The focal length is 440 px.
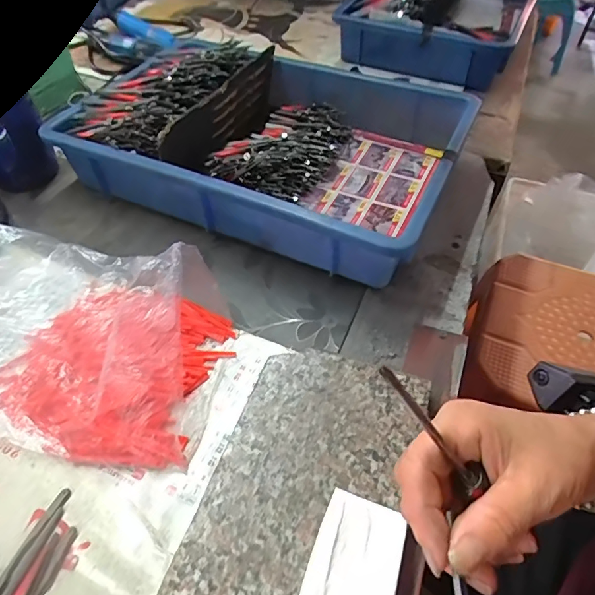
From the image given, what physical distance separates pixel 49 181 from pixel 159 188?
0.20m

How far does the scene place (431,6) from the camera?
2.419ft

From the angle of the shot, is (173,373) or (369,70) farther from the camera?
(369,70)

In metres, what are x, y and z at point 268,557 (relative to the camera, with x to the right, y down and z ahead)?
(-0.018, 0.159, 0.270)

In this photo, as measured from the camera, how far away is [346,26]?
0.72 m

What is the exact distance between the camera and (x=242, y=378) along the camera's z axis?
379mm

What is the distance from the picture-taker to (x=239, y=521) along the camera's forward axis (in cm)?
28.4

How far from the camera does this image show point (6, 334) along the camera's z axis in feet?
1.21

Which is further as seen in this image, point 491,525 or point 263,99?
point 263,99

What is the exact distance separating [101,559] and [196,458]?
8.6cm

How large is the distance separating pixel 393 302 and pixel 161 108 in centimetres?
33.6

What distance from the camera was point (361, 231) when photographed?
377mm

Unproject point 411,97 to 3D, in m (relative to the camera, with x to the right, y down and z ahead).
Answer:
(0.145, -0.255, 0.563)

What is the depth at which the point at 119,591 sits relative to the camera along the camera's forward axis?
28.3cm

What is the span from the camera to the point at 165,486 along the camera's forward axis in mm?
324

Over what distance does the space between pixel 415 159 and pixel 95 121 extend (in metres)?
0.39

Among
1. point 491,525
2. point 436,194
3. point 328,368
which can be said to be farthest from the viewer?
point 436,194

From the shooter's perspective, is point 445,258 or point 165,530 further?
point 445,258

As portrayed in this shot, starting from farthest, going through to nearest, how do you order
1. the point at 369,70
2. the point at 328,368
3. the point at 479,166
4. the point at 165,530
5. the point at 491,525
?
the point at 369,70
the point at 479,166
the point at 328,368
the point at 165,530
the point at 491,525

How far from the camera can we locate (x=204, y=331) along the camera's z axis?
404 mm

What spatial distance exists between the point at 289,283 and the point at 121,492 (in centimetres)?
23.4

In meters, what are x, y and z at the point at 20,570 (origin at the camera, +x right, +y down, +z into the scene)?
(-0.182, 0.180, 0.290)

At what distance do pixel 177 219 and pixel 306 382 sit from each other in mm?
262
